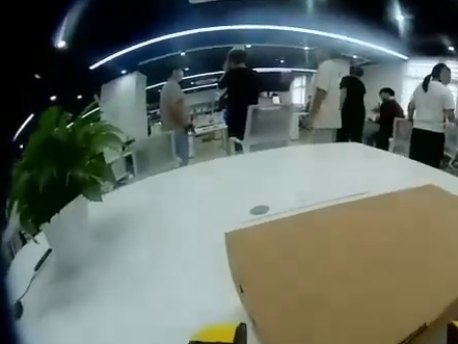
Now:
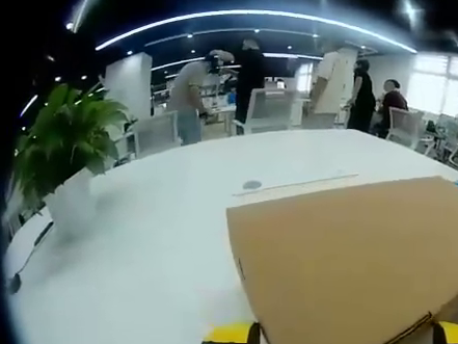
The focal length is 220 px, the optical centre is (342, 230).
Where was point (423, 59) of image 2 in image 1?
[415, 65]
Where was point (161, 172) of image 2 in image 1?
[160, 194]
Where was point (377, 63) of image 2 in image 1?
[371, 72]
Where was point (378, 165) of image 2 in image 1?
[383, 178]
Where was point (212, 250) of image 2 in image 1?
[220, 282]
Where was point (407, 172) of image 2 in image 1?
[413, 183]
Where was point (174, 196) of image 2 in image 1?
[176, 221]
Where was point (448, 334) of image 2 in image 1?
on the gripper
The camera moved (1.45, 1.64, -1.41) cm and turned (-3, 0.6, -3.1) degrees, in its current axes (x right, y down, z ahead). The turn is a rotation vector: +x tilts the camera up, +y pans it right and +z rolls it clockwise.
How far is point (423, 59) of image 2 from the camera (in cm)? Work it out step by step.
Match in image 1: (415, 65)
Lens distortion: too large to triangulate
Depth ≈ 395.3 cm
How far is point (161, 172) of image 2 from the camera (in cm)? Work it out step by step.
Match in image 1: (160, 194)
Lens distortion: too large to triangulate
Depth ≈ 46.0 cm
